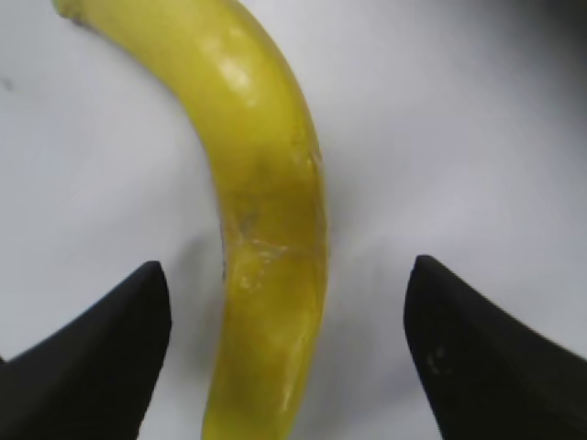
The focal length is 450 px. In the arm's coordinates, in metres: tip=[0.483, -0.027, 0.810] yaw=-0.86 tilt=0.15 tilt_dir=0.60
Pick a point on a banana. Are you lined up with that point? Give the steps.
Banana: at (267, 211)
Going straight down, the gripper lands at: (290, 283)
Gap right in the picture ≈ -0.006 m
Gap up in the picture ≈ 0.021 m
Picture right, in the arm's axes = (cos(yaw), sin(yaw)) = (cos(-0.86), sin(-0.86)) = (0.652, -0.758)
Picture up, in the arm's axes = (-sin(yaw), cos(yaw)) = (0.758, 0.652)
Move = gap right × picture right + gap up × picture up = -0.006 × (0.652, -0.758) + 0.021 × (0.758, 0.652) = (0.012, 0.018) m
Goal = tip + move = (0.483, -0.027) + (0.012, 0.018) = (0.495, -0.009) m
Distance to move = √(0.012² + 0.018²) = 0.022 m
Lined up (within 0.02 m)? 0.022 ≥ 0.02, so no
